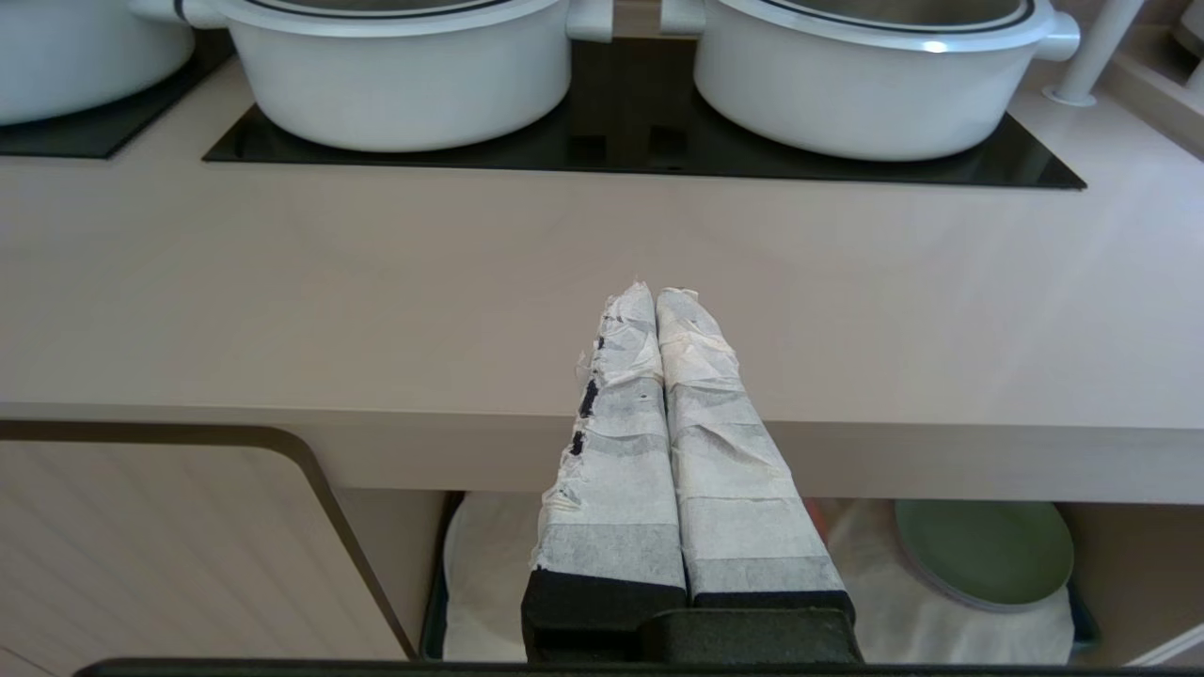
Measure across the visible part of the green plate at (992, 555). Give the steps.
True span ≈ 19.4 cm
Edge pixels: (908, 554), (1072, 557)
Span in the image = √((1072 − 908)² + (557 − 554)²) = 164 px
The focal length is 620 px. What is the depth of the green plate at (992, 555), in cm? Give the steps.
Distance = focal length × true span / span in the image = 620 × 19.4 / 164 = 73.3 cm
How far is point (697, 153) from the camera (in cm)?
58.0
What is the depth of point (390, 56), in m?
0.48
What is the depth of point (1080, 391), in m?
0.38
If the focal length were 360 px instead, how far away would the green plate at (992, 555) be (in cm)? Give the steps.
Distance = focal length × true span / span in the image = 360 × 19.4 / 164 = 42.6 cm
